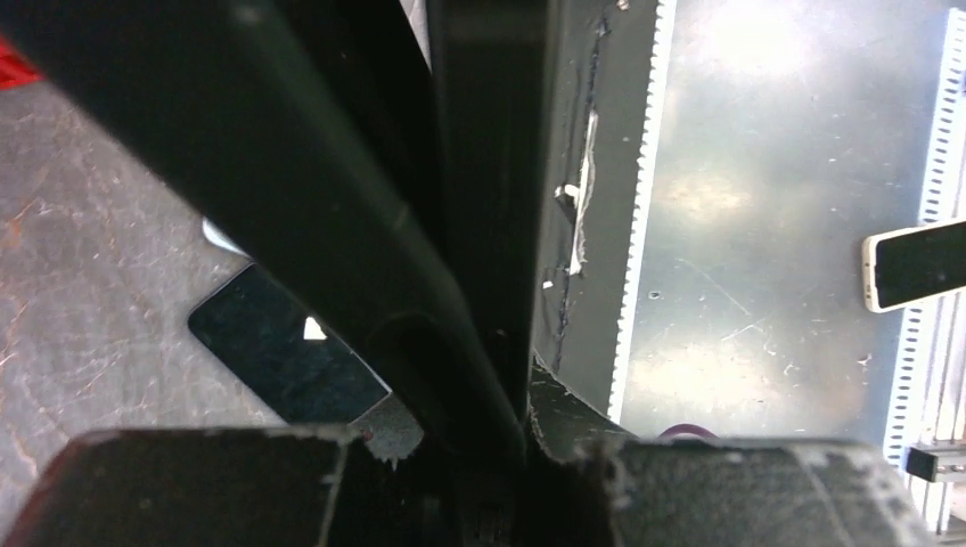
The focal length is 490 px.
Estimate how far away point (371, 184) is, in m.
0.047
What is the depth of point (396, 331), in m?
0.060
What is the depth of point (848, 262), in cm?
50.2
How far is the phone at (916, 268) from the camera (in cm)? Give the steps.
Real size ≈ 8.0 cm
Opposite edges: (909, 227), (922, 299)
Apparent size = √((922 - 909)² + (299 - 227)²) = 73 px
Distance from the camera = focal length · real size / apparent size = 490 · 8.0 / 73 = 53.7 cm
